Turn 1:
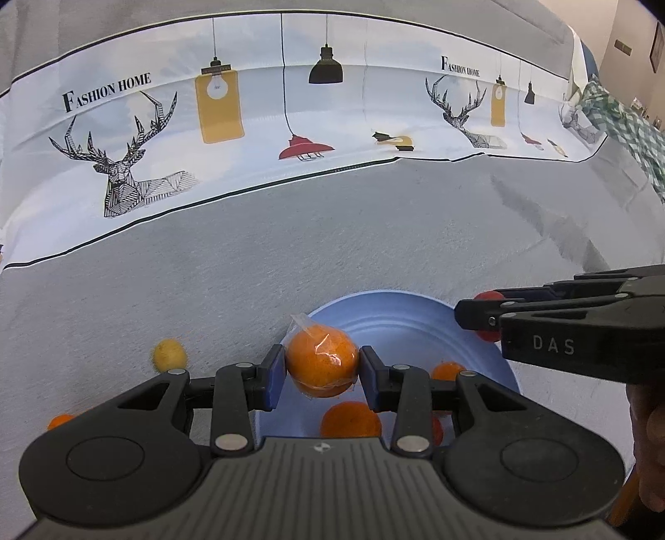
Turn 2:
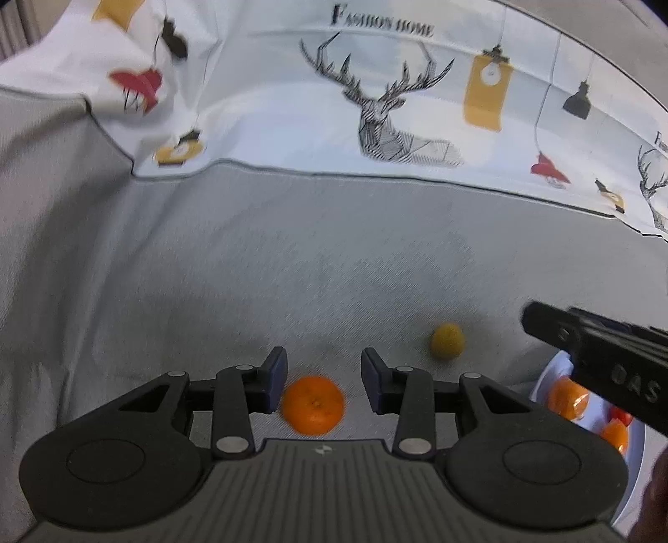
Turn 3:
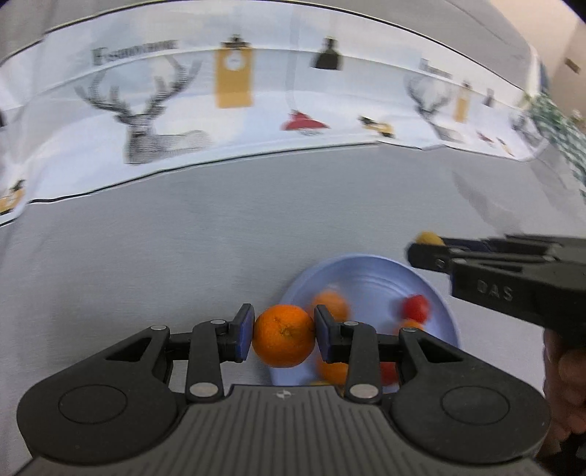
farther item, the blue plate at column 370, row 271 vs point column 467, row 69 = point column 467, row 69
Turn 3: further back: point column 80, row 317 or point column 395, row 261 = point column 395, row 261
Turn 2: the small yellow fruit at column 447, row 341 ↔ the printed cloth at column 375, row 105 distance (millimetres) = 295
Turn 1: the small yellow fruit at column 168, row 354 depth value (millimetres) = 200
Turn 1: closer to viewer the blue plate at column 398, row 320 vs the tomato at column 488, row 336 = tomato
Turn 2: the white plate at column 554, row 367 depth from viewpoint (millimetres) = 195
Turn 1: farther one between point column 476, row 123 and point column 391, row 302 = point column 476, row 123
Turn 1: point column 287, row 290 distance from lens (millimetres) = 267
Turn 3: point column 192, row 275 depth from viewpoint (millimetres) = 251
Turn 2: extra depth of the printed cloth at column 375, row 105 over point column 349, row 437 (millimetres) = 153
